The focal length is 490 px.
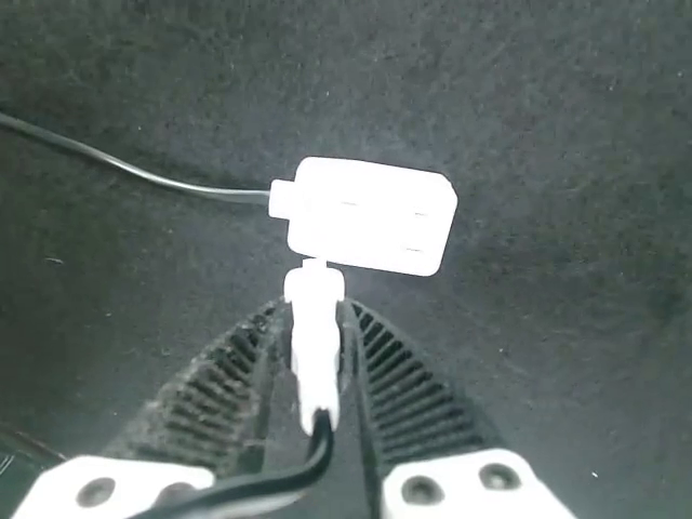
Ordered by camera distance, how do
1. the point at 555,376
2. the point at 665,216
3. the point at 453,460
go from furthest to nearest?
the point at 555,376, the point at 665,216, the point at 453,460

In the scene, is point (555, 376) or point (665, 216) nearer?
point (665, 216)

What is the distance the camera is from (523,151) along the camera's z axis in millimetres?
156

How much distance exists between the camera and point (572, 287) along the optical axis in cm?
17.4

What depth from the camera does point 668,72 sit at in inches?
5.73

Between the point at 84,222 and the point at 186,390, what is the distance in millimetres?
105

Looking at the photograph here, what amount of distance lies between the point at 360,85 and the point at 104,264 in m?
0.110

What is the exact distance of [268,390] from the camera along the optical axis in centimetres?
10.0

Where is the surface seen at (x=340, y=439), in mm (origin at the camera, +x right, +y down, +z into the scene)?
(0, 77, 203)

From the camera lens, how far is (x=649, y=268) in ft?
0.559

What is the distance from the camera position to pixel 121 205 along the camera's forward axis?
0.554 ft

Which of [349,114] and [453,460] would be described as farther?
[349,114]

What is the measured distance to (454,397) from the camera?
0.307 ft

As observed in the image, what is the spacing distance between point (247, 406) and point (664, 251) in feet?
0.498

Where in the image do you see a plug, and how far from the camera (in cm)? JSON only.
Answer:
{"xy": [315, 362], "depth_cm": 11.9}

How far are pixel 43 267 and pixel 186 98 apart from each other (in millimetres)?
84

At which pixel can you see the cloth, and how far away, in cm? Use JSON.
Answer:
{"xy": [541, 97], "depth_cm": 15.0}

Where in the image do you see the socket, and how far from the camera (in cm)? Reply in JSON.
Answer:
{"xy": [368, 214], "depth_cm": 14.8}

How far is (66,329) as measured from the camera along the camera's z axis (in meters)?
0.190

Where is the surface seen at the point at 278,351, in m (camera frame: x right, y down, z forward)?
(-0.014, 0.023, 0.113)
